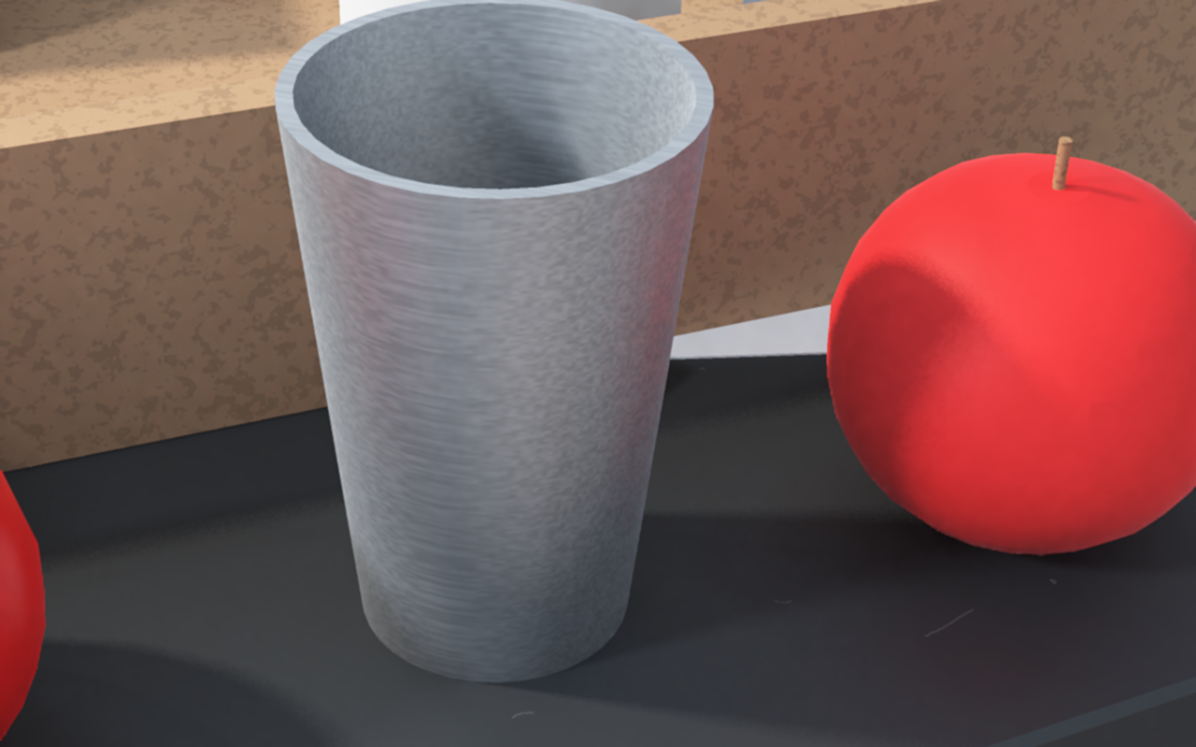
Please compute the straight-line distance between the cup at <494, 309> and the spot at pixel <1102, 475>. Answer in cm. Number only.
12.6
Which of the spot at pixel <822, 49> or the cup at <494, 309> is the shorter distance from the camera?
cup at <494, 309>
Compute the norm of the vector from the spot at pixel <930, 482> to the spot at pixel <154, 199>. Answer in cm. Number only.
16.3
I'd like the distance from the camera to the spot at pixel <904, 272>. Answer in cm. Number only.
44.0
